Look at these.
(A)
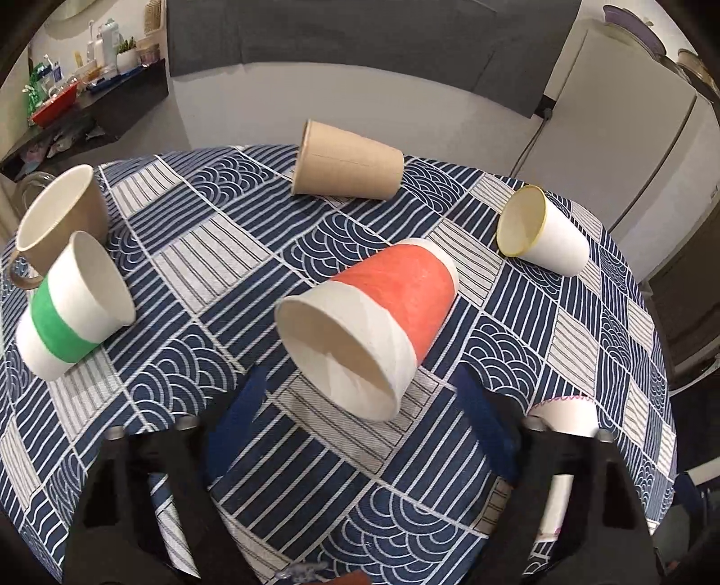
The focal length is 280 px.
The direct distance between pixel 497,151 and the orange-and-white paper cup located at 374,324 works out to 40 in.
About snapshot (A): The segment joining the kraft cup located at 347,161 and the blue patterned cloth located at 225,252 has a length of 5 in.
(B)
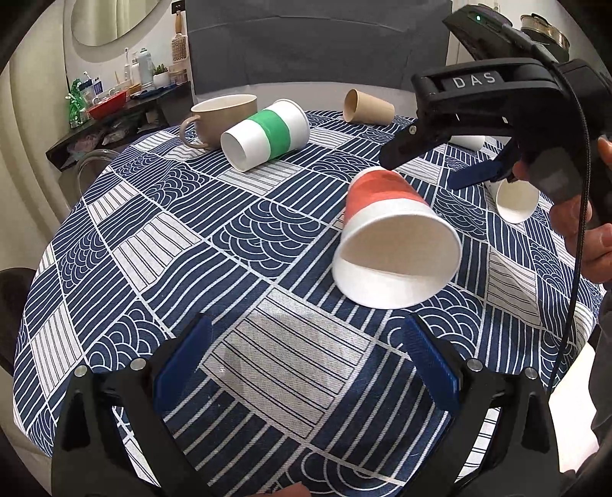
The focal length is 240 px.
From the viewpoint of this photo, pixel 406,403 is 4 in away.
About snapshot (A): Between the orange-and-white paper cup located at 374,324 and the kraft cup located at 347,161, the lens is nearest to the orange-and-white paper cup.
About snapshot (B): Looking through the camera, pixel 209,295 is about 6 in away.
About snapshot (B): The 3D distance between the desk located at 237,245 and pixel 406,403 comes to 7 in.
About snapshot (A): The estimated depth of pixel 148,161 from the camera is 9 in.
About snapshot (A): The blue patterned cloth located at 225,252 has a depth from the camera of 8 in.
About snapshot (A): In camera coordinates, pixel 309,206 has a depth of 9 in.
